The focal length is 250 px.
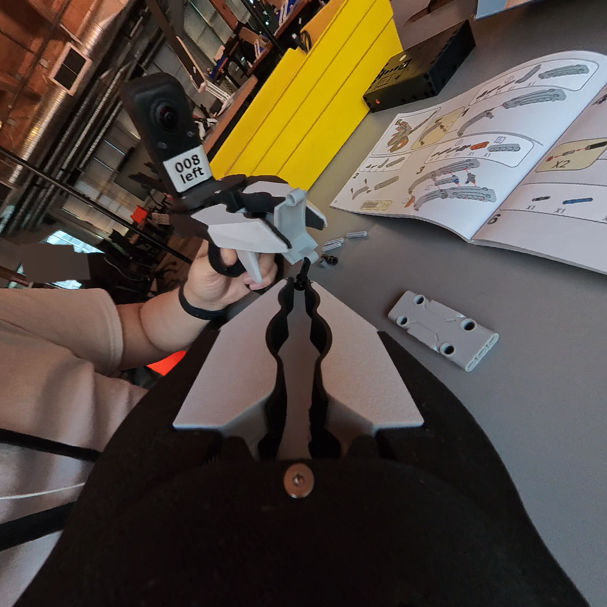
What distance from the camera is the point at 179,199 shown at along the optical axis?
0.758 ft

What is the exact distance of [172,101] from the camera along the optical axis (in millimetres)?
194

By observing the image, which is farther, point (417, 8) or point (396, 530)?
point (417, 8)

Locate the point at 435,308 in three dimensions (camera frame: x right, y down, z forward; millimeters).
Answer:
(77, 3, 148)

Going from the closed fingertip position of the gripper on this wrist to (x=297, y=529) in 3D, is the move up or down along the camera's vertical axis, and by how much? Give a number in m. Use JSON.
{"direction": "down", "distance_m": 0.052}

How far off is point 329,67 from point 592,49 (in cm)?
23.3

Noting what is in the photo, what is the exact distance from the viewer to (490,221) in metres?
0.15

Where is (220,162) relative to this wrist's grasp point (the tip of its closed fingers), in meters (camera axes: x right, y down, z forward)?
(-0.151, -0.248, 0.317)

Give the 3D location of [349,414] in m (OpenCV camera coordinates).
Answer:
(0.012, 0.029, 0.067)

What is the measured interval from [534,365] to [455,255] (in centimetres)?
7.7

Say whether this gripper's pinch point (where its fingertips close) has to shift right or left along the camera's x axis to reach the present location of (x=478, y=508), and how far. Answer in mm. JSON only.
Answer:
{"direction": "right", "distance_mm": 36}

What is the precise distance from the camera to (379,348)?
87 millimetres

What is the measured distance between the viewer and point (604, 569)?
0.260 feet

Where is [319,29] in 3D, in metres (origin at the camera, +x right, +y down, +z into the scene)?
(0.025, -0.427, 0.397)

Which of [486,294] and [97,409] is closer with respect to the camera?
[486,294]

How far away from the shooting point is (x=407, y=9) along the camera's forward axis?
41.7 cm

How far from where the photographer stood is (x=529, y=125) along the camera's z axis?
0.15 m

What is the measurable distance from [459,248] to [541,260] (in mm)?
42

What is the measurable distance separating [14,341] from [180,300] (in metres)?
0.16

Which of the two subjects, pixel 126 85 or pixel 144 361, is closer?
pixel 126 85

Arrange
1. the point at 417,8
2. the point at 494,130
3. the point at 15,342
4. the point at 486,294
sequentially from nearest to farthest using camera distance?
the point at 486,294
the point at 494,130
the point at 15,342
the point at 417,8

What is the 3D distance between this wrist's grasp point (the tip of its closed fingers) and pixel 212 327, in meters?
0.23

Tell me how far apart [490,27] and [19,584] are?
22.35 inches

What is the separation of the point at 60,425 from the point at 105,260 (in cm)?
326.4

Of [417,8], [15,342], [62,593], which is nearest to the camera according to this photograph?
[62,593]

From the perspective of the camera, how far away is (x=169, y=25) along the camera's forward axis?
1359 mm

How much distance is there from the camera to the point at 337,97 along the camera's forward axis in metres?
0.32
